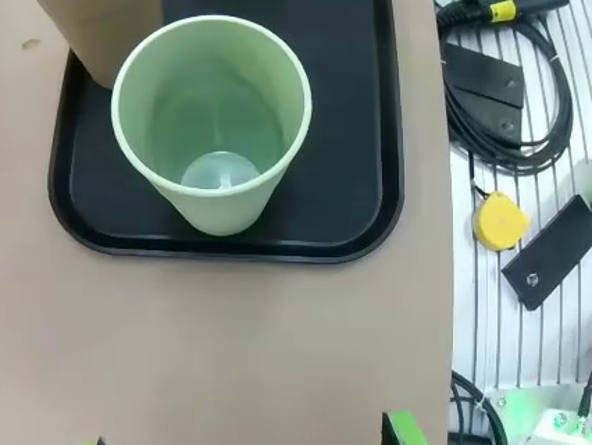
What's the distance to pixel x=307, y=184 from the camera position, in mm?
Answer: 377
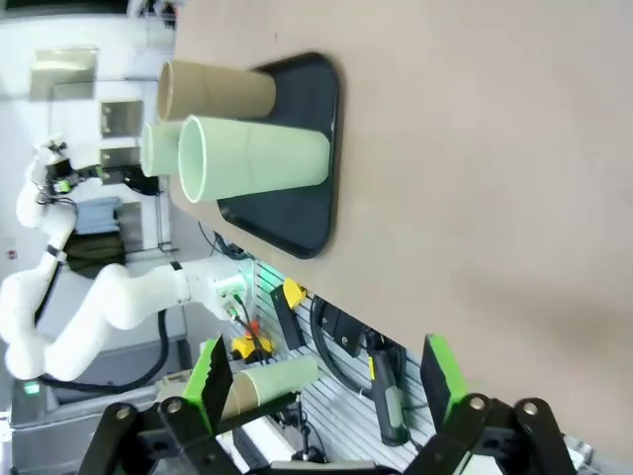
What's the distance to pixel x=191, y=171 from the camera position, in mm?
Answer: 371
